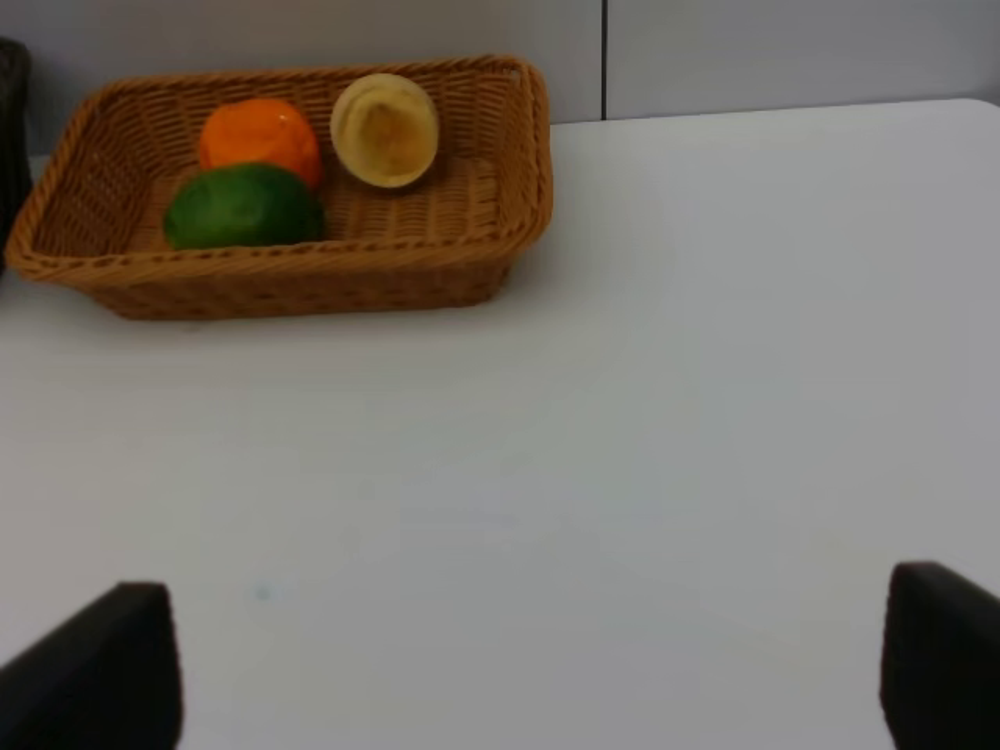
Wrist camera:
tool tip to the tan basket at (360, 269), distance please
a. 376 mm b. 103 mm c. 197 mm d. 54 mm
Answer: a.
